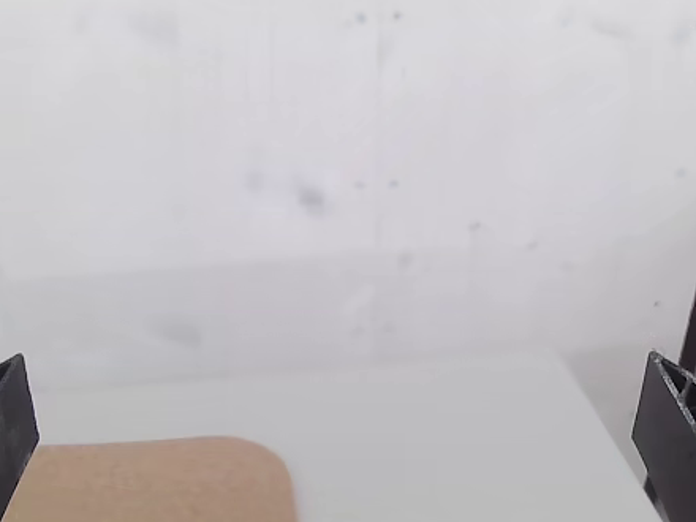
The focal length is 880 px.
Question: From where this photo was taken, how far away is the spot at (x=351, y=431)? Tell me briefly.
Answer: 47.0 cm or so.

Question: How much distance separates the camera from the spot at (x=89, y=302)? Tell me briefly.
Answer: 66.6 cm or so.

Question: Depth reading at the spot at (x=320, y=200)? Tell me briefly.
Answer: 65.4 cm.

